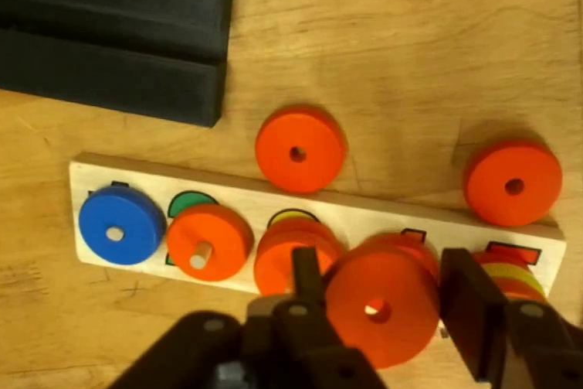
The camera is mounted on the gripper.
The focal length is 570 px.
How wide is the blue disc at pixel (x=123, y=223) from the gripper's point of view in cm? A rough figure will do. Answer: About 4 centimetres.
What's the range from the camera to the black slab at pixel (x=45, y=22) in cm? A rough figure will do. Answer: About 22 centimetres.
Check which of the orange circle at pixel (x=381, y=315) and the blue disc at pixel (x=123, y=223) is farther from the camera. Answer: The blue disc.
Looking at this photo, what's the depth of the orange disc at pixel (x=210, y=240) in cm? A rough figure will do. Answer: About 24 centimetres.
